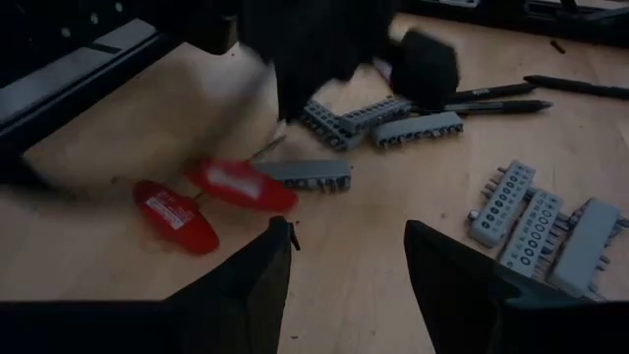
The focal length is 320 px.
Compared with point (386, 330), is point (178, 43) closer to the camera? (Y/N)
N.
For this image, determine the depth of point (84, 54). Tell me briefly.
Estimated at 30.1 centimeters.
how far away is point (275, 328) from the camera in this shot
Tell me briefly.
8.4 centimeters from the camera.
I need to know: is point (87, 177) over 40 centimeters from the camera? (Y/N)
N.
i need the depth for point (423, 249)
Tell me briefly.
Around 8.7 centimeters.
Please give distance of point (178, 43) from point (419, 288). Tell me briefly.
About 40.7 centimeters.
